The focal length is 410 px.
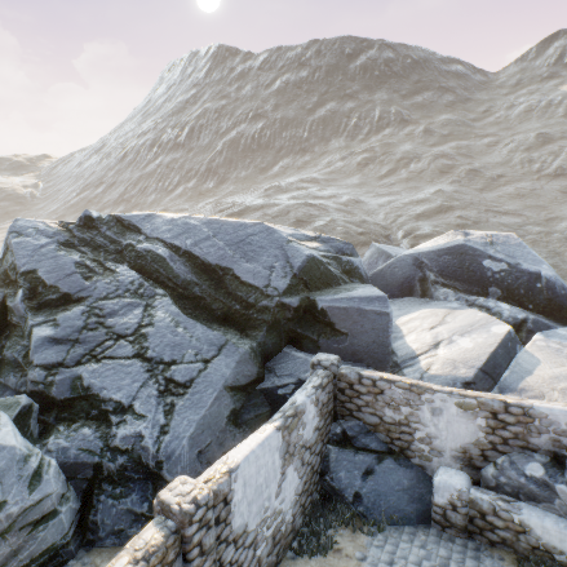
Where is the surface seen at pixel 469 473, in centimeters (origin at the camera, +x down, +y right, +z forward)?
(441, 429, 1085)

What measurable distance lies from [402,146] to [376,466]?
63.4 meters

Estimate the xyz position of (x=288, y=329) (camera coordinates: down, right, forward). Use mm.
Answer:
(1461, 84, 13878)

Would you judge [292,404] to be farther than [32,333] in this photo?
No

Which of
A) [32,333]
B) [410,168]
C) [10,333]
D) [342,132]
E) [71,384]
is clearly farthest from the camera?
[342,132]

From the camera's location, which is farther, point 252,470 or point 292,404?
point 292,404

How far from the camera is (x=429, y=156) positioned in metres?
58.1

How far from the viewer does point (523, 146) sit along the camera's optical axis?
57.6 m

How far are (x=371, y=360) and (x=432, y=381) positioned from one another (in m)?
1.95

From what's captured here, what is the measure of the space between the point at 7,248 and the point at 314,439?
13168 millimetres

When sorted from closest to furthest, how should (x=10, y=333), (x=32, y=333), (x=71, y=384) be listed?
1. (x=71, y=384)
2. (x=32, y=333)
3. (x=10, y=333)

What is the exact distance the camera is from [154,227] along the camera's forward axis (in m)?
15.4

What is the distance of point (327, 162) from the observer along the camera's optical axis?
228 feet

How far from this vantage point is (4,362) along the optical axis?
44.5 ft

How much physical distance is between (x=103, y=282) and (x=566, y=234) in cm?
3772

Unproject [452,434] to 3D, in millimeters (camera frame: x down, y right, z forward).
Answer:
(3527, 3934, 10810)

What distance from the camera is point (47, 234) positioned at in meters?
14.6

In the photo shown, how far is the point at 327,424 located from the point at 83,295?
8.35 m

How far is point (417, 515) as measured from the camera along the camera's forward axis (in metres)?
10.7

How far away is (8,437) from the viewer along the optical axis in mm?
8465

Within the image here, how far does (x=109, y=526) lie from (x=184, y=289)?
23.0 ft

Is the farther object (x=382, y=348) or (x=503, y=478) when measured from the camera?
(x=382, y=348)

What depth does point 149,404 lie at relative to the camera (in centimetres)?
1030
